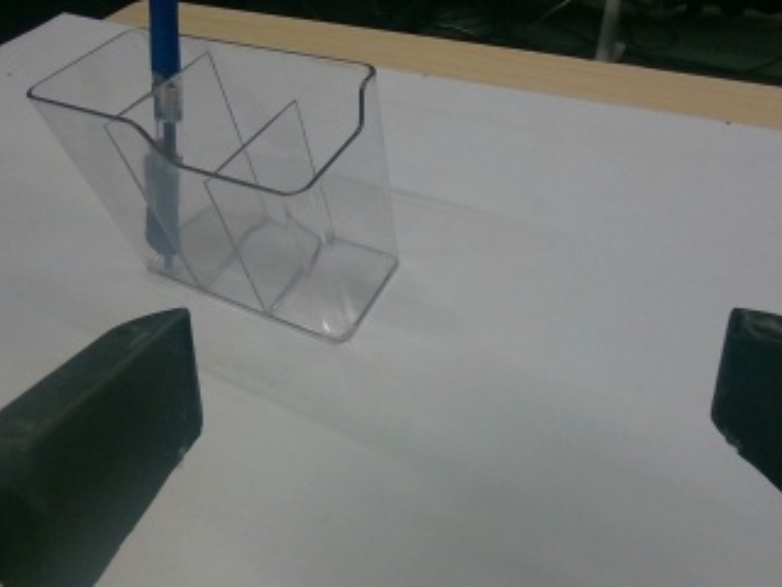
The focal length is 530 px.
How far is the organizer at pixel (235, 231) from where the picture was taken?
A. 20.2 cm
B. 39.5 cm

A.

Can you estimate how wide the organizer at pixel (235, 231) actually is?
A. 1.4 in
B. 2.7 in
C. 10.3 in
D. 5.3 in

D.

